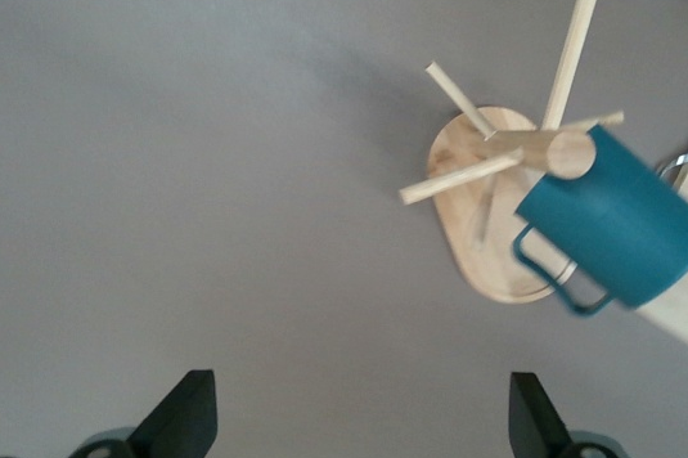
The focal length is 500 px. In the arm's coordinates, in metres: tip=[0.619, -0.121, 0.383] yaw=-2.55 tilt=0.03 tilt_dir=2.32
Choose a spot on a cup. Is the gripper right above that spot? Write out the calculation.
Cup: pixel (634, 236)
Spot straight below the gripper: (383, 227)
Offset right in the picture ≈ 0.152 m
Offset up in the picture ≈ 0.032 m
Picture right, in the arm's axes = (cos(yaw), sin(yaw)) = (cos(-2.55), sin(-2.55)) = (-0.830, -0.558)
Picture up, in the arm's axes = (-sin(yaw), cos(yaw)) = (0.558, -0.830)
Move = offset right × picture right + offset up × picture up = 0.152 × (-0.830, -0.558) + 0.032 × (0.558, -0.830) = (-0.108, -0.111) m
Target = tip + move = (0.619, -0.121) + (-0.108, -0.111) = (0.511, -0.232) m
Length of the move = √((-0.108)² + (-0.111)²) = 0.155 m
Lined up (within 0.02 m)? 0.155 ≥ 0.02, so no
